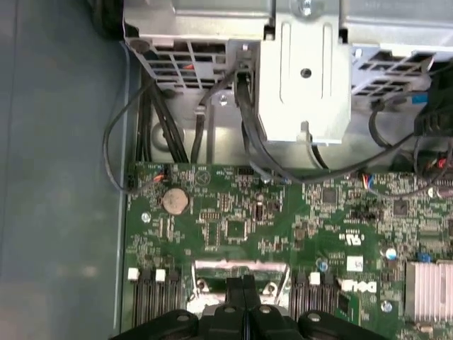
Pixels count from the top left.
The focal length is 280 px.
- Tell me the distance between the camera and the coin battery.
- 0.219 m
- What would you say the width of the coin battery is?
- 0.021 m
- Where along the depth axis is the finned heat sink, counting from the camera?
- 0.214 m
